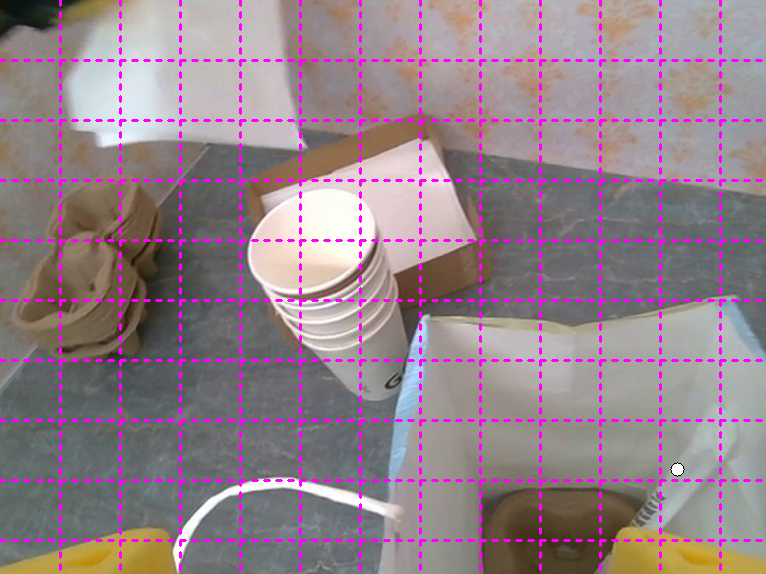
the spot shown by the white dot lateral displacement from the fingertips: right 115 mm
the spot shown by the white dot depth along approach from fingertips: 113 mm
